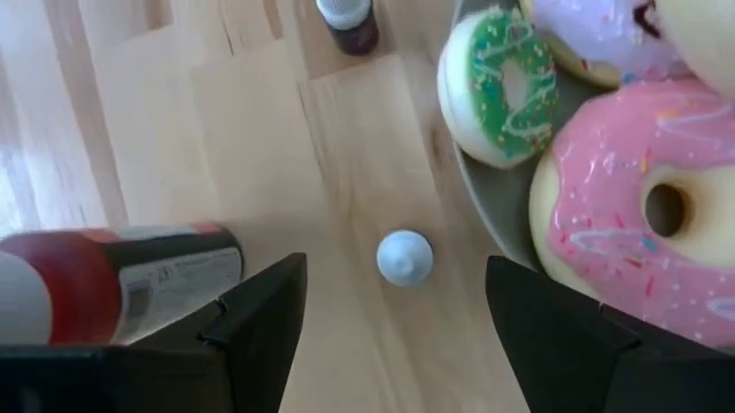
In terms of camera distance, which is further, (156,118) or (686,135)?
(156,118)

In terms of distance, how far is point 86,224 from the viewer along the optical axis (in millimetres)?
167

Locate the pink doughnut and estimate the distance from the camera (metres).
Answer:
[643, 218], 0.107 metres

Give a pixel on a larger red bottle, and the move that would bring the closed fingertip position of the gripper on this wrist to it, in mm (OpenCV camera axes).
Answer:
(115, 281), offset (-74, -1, -17)

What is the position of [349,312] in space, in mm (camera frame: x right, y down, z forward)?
(-8, 42, 150)

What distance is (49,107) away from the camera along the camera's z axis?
170mm

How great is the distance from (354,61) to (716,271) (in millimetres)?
138

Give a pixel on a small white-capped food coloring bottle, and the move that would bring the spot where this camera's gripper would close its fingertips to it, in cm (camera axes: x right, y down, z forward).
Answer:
(404, 257), offset (0.0, -0.5, -0.3)

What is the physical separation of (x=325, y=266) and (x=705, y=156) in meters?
0.130

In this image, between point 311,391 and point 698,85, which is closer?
point 698,85

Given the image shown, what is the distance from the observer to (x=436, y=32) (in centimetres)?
14.7

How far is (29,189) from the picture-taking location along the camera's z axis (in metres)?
0.171

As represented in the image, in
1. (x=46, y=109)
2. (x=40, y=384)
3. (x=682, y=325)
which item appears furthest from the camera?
(x=46, y=109)

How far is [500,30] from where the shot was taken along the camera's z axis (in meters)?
0.109

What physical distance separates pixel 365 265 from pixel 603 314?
91 millimetres

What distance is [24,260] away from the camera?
7.7 centimetres

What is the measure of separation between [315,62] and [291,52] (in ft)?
0.038

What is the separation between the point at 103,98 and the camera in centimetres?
16.7

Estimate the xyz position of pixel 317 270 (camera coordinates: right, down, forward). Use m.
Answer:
(-0.022, 0.025, 0.152)

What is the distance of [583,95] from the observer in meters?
0.130
